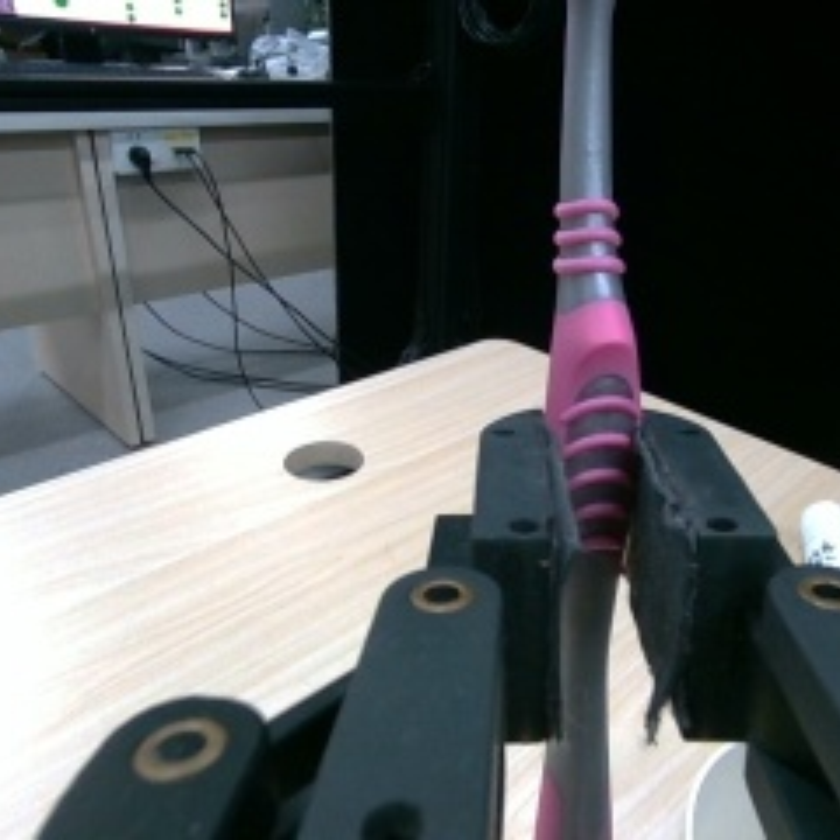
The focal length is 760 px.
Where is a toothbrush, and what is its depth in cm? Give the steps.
Position in the image: (593, 400)
Edge pixels: (546, 419), (637, 421)
Apparent span = sqrt((637 - 546)^2 + (421 - 419)^2) = 91 px
True span: about 1.2 cm
Depth = focal length * true span / apparent span = 760 * 1.2 / 91 = 10.0 cm
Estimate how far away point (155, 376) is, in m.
1.907
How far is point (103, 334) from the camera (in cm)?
161.3
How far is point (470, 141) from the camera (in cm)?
107.6
